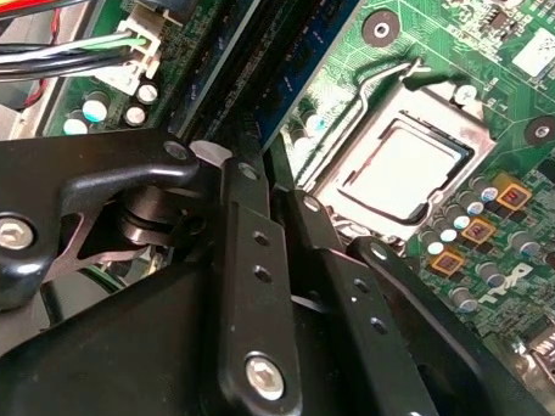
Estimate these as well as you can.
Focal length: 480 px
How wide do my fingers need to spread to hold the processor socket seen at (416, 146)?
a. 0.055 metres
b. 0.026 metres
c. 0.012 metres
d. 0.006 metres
a
